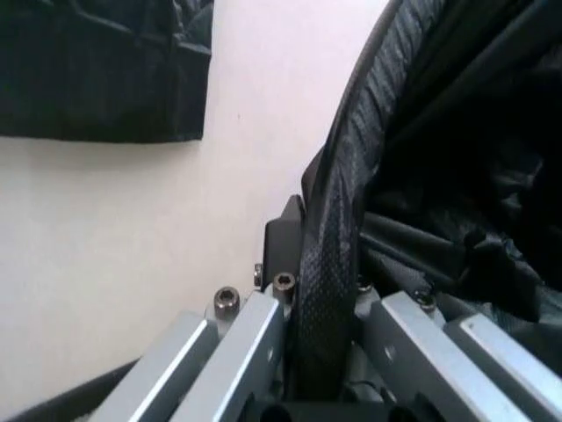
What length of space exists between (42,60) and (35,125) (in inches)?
2.27

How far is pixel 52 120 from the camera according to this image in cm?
34.3

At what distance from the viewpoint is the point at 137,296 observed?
0.541 m

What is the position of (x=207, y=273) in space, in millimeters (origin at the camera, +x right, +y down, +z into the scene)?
(-161, 103, 645)

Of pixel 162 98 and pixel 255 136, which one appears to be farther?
pixel 255 136

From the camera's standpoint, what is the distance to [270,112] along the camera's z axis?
626mm

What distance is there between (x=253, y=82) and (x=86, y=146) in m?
0.304

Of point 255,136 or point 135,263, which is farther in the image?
point 255,136

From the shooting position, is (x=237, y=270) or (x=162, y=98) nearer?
(x=162, y=98)

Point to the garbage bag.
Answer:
(329,265)

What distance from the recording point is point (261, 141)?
0.633 meters

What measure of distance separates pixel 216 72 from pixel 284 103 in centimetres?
18.2

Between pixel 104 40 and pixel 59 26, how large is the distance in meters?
0.045

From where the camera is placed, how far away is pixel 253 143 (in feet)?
2.028

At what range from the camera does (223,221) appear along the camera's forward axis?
627mm

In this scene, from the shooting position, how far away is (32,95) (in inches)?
12.74

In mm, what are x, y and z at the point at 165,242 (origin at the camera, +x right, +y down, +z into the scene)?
(-218, 42, 547)

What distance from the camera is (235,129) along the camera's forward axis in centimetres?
57.6
